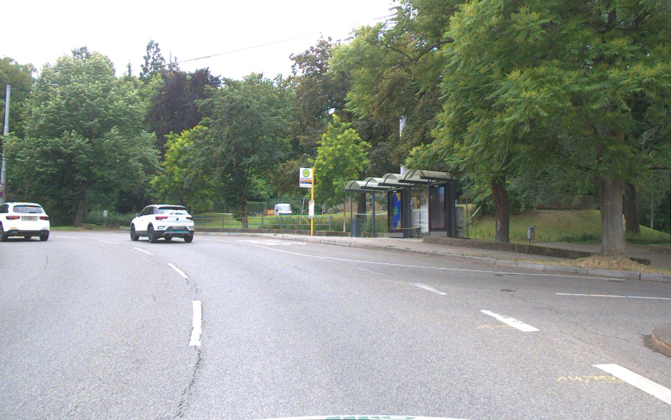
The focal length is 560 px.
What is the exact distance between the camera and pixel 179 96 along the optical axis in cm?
6409

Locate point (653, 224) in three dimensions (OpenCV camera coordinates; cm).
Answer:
(3061, 163, 5535)

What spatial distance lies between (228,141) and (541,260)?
25.9 metres

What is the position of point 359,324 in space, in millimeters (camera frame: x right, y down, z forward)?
(252, 1530, 7686)

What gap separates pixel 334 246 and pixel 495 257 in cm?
791

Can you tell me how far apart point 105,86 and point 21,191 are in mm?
11520

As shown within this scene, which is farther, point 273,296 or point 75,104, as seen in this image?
point 75,104

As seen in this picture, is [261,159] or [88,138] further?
[88,138]

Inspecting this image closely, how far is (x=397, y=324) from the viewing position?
25.2 ft

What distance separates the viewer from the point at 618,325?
755 centimetres

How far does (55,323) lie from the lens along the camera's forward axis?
25.5 ft

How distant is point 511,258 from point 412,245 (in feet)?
18.3

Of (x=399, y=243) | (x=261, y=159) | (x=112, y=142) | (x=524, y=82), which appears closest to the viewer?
(x=524, y=82)

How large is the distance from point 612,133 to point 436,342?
9998 mm

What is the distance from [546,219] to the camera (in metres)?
45.2

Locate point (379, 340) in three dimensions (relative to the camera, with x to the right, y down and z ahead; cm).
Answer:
(46, 151, 668)

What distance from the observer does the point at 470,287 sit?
1094 centimetres

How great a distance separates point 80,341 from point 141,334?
0.69 metres

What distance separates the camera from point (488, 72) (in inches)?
551

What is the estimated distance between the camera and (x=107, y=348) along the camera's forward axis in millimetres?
6387

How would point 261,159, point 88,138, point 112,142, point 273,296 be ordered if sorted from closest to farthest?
point 273,296 → point 261,159 → point 112,142 → point 88,138

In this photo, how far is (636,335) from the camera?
6899 millimetres
